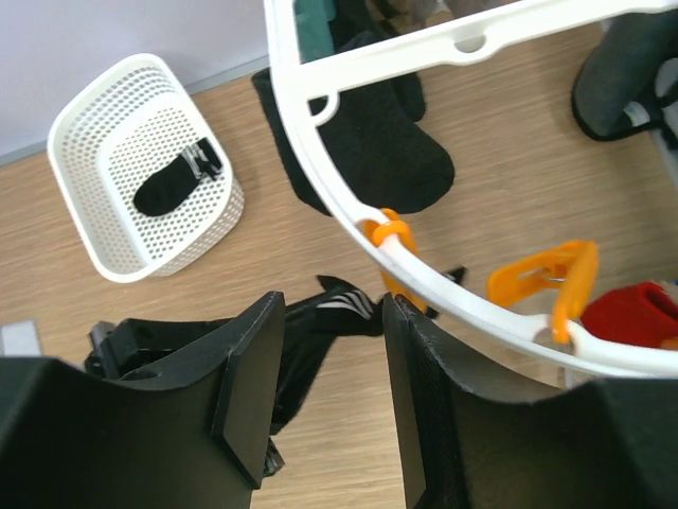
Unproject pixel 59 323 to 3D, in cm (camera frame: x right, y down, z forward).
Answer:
(-46.1, 11.5, 67.4)

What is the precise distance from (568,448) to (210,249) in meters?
0.631

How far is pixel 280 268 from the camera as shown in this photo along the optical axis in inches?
23.26

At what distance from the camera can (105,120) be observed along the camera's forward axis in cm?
71.1

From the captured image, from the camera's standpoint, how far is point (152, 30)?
63.0 centimetres

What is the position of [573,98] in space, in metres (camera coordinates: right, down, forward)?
(0.290, -0.194, 0.511)

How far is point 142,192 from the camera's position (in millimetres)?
667

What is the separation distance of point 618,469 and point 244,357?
0.236 feet

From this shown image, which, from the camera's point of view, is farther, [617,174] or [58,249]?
[58,249]

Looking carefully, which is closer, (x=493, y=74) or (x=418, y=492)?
(x=418, y=492)

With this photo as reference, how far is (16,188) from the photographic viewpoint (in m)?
0.782

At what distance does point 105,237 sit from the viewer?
2.037 feet

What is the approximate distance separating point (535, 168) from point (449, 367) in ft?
1.703

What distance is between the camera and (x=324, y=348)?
0.241 meters

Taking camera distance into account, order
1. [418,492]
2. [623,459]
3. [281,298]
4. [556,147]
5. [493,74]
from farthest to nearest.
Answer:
1. [493,74]
2. [556,147]
3. [281,298]
4. [418,492]
5. [623,459]

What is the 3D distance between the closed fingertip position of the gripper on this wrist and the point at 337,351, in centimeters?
40.5

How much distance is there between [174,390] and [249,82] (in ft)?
2.332

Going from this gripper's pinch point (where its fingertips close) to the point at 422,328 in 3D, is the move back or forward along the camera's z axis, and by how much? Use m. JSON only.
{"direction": "back", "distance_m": 0.042}

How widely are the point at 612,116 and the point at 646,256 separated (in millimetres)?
164

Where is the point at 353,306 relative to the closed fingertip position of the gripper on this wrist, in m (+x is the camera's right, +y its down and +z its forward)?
(0.010, 0.012, 0.089)

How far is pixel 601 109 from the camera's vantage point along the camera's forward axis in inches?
18.17

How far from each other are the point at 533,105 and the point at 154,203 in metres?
0.578

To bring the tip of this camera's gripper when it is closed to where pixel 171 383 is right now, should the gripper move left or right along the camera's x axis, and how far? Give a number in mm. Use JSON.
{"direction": "left", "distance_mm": 26}

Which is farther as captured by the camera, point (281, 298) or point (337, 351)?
point (337, 351)

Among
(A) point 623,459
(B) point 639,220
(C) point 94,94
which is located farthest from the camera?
(C) point 94,94

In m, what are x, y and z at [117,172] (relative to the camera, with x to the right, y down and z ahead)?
(-0.388, -0.142, 0.715)

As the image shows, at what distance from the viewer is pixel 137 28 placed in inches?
24.57
